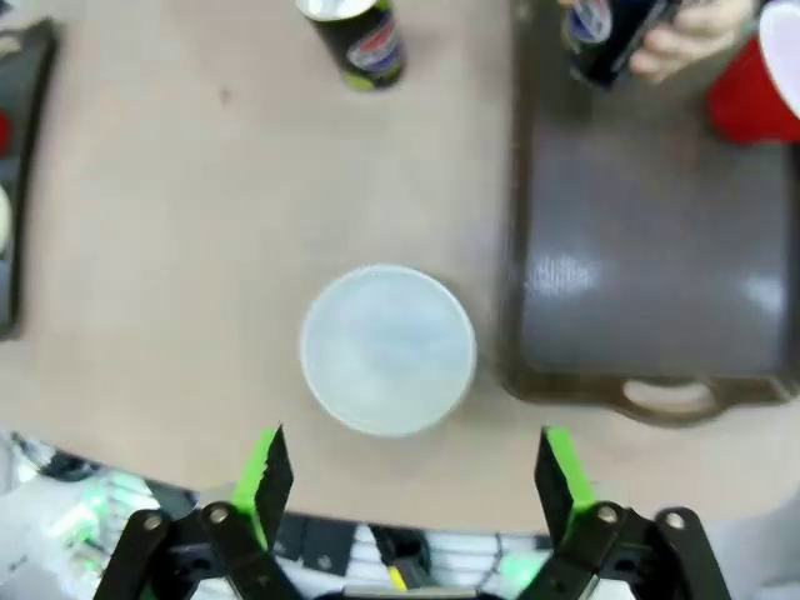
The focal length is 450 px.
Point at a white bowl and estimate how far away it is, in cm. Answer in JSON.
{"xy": [388, 338], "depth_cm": 33.5}
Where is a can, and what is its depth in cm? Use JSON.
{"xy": [359, 34], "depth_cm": 22.9}
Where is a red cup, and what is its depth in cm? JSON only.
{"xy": [756, 88], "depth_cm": 20.6}
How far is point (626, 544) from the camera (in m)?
0.093
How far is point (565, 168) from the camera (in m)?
0.308
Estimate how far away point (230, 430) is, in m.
0.362
